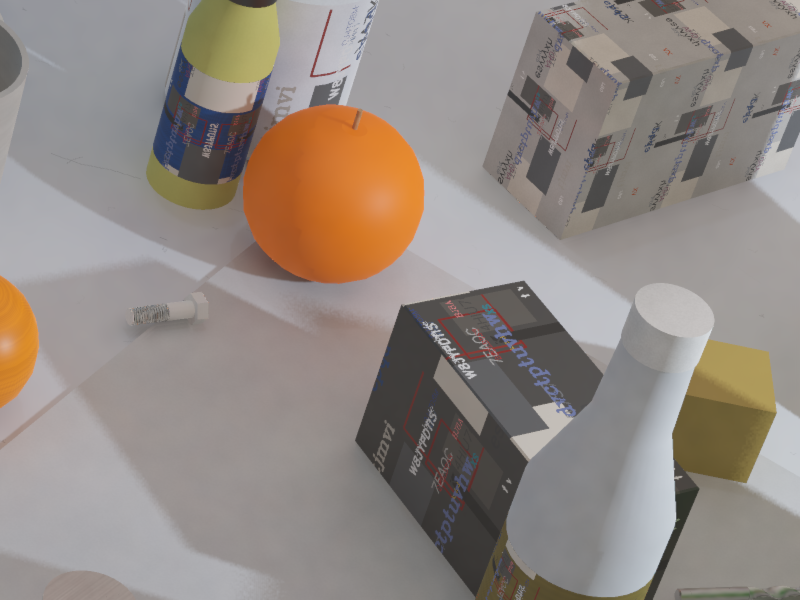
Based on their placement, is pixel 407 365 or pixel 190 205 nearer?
pixel 407 365

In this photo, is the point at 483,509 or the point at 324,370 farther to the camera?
the point at 324,370

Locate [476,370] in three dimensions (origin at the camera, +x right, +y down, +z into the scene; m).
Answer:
(0.032, 0.029, 1.500)

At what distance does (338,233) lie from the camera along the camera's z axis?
1603mm

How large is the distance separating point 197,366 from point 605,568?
0.967 ft

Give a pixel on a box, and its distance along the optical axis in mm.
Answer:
[646, 106], 1697 mm

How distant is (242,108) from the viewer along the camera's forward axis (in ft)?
5.375

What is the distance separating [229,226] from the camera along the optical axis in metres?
1.667

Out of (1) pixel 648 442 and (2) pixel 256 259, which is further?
(2) pixel 256 259

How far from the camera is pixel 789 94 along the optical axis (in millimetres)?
1777

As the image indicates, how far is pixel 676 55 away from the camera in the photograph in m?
1.700

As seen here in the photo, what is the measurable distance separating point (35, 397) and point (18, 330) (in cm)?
5.8

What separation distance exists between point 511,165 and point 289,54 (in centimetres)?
13.6

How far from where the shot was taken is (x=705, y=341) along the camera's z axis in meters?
1.307

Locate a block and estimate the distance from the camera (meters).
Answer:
[725, 412], 1.592 meters

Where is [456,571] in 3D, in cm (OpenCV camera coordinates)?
(2.4, 11.4, 152.0)

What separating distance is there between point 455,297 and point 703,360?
0.447ft

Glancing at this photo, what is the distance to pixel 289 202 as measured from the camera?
160.3 cm

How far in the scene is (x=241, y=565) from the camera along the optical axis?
149.0 cm
